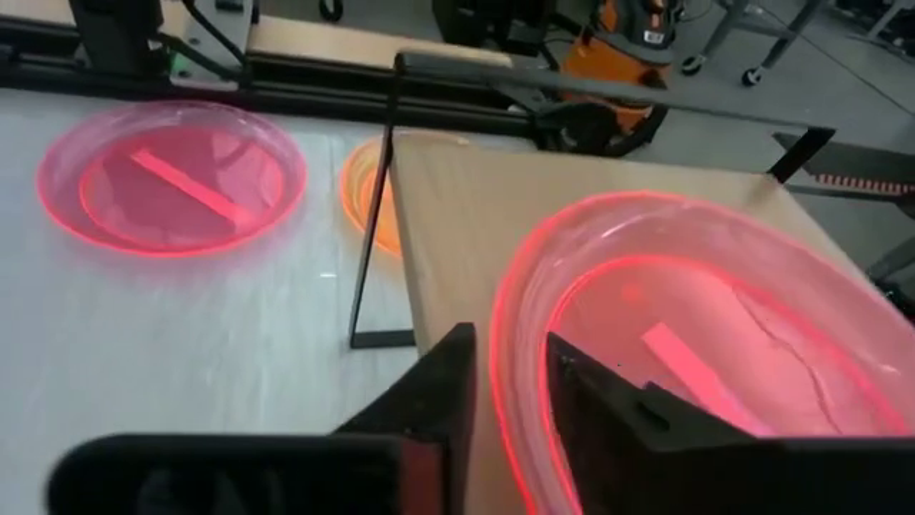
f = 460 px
What's the sideways correction so the jaws line up with the wooden board at (458,215)? [cm] No need to be exact.
left 1
Along the tool's pointing axis, how far past the tip is the wooden board at (458,215)? [cm] No need to be exact. Digits only.
5
